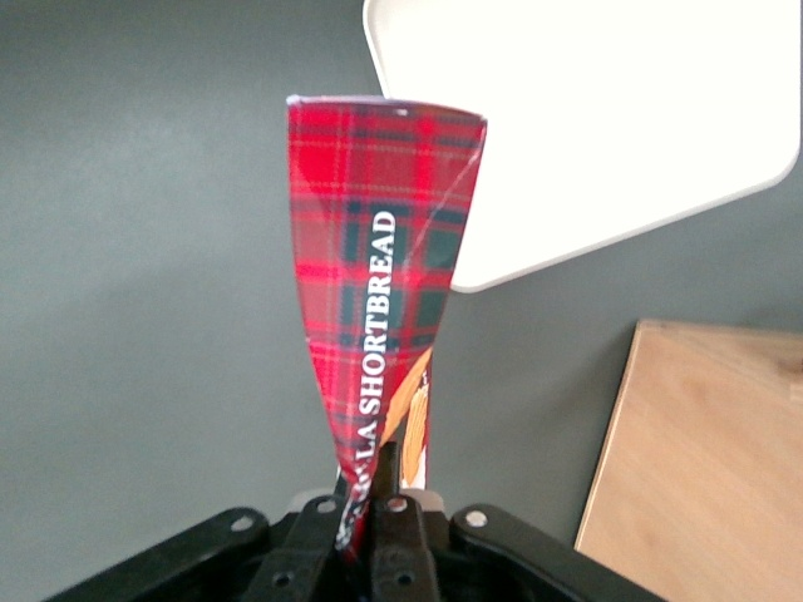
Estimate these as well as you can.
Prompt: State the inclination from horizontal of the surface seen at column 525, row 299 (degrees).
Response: ~0°

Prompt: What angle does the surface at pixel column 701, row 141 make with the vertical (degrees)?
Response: ~88°

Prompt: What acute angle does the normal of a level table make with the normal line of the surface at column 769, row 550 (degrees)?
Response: ~87°

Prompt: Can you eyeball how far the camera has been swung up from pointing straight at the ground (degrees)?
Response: ~20°

